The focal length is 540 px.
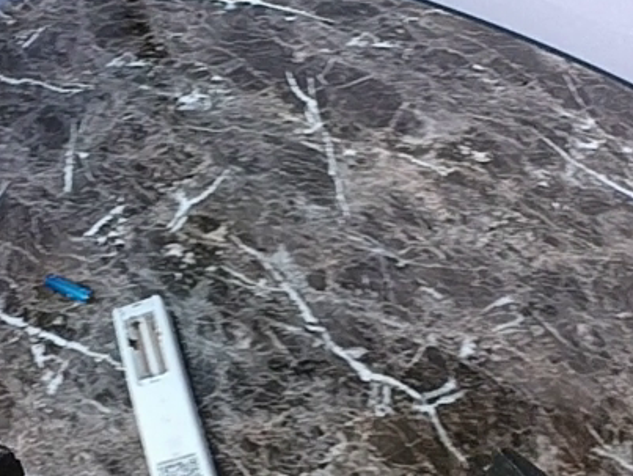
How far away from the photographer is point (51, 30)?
0.561 metres

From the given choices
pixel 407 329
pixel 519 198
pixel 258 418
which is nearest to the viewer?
pixel 258 418

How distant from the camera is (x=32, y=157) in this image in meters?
0.455

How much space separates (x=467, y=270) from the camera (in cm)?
37.8

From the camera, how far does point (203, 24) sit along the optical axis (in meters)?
0.540

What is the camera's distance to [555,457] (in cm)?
30.7

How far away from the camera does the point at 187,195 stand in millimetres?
422

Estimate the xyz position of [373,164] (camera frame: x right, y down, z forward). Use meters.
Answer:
(0.046, -0.059, 0.429)

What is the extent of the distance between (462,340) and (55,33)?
55.4cm

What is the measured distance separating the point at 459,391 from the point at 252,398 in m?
0.135

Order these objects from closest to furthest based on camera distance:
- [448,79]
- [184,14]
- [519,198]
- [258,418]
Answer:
[258,418]
[519,198]
[448,79]
[184,14]

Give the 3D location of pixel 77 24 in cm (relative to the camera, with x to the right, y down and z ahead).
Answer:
(-28.1, -25.6, 56.3)

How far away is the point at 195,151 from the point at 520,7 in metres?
0.365

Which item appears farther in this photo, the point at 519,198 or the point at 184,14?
the point at 184,14

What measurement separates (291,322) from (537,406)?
0.580ft

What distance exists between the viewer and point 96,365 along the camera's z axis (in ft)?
1.153

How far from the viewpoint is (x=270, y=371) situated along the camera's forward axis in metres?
0.347

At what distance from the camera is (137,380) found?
32.5 centimetres

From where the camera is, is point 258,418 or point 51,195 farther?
point 51,195

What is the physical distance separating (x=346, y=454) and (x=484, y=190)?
0.738 ft

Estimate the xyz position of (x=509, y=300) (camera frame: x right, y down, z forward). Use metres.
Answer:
(0.137, 0.045, 0.365)

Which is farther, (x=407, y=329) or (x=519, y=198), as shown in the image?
(x=519, y=198)

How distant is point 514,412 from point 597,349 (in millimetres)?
79
